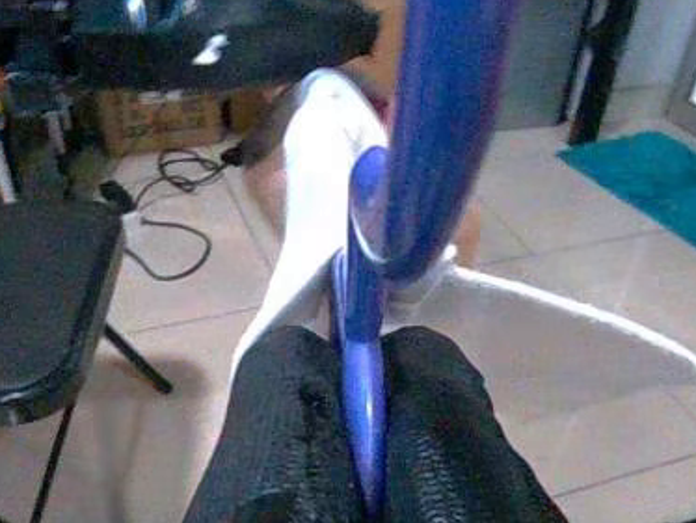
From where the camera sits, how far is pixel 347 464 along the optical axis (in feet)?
0.214

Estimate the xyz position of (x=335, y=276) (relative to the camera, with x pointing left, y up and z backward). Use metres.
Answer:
(0.001, -0.002, -0.091)

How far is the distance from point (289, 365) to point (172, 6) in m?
0.100

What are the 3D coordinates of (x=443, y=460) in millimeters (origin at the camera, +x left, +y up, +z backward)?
(-8, -17, -64)

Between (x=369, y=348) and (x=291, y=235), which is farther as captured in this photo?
(x=291, y=235)

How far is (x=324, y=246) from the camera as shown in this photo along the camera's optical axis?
0.100m

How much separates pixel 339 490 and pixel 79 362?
780mm

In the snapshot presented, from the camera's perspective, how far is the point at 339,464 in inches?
2.53

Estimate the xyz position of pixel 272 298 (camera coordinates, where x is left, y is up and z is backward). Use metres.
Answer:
(0.010, -0.005, -0.096)

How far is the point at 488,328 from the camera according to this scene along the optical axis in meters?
0.113

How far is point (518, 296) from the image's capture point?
0.365 ft

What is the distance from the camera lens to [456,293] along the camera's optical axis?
0.104 meters

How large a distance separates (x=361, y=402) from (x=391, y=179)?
24mm

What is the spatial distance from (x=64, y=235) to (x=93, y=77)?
814 mm

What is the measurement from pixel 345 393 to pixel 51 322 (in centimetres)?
79.8

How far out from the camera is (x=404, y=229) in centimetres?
6.1

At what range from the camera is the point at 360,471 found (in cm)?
6.7

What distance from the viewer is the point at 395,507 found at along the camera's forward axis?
6.3cm

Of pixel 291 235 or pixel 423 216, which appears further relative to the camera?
pixel 291 235
